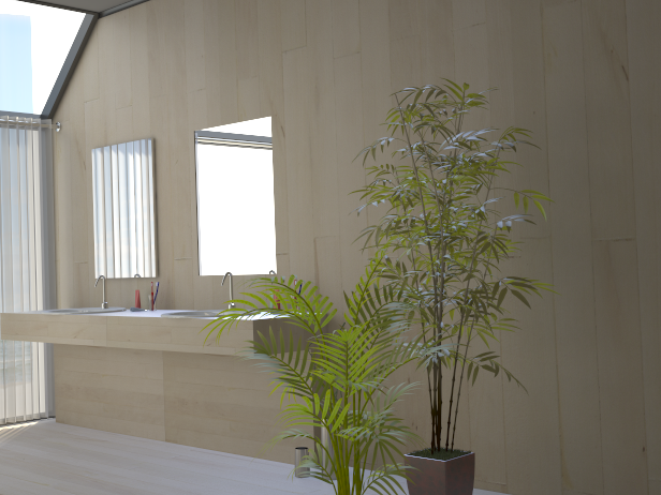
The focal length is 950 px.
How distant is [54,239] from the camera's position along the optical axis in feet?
21.3

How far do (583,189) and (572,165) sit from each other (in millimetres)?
110

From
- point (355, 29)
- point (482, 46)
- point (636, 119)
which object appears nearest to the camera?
point (636, 119)

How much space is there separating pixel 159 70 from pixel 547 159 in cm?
273

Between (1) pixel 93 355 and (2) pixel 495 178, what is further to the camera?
(1) pixel 93 355

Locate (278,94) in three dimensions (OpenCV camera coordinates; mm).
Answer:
(-284, -830, 5137)

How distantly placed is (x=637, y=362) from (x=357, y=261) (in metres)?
1.47

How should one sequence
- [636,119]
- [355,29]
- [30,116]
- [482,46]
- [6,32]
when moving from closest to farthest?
1. [636,119]
2. [482,46]
3. [355,29]
4. [30,116]
5. [6,32]

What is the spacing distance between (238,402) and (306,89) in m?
1.73

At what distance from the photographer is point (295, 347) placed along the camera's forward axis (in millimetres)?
4737

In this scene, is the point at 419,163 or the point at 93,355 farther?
the point at 93,355

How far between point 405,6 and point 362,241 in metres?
1.16

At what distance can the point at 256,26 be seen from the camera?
17.2ft

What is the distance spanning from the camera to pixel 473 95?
3.70 metres

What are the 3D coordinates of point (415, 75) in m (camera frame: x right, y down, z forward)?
(0.40, -0.82, 4.53)

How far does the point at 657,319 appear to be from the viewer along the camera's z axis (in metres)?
3.78

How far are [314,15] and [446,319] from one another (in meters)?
1.74

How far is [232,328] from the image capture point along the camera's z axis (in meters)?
4.62

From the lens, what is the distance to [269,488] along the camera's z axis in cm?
441

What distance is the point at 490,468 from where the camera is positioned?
169 inches

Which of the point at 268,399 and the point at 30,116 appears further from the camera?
the point at 30,116

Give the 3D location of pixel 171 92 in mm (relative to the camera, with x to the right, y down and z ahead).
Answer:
(-975, -949, 5747)

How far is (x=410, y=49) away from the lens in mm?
4544
